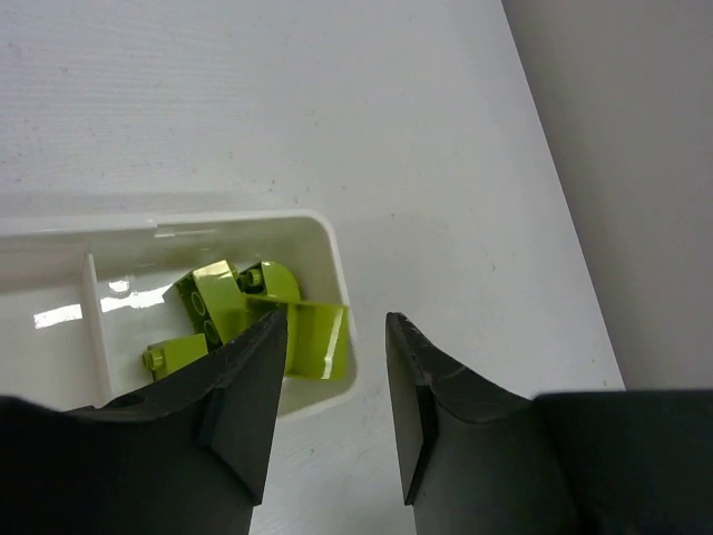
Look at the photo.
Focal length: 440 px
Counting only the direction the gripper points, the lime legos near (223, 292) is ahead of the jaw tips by 4.7 centimeters.
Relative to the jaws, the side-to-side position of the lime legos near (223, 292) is 6.1 centimeters to the left.
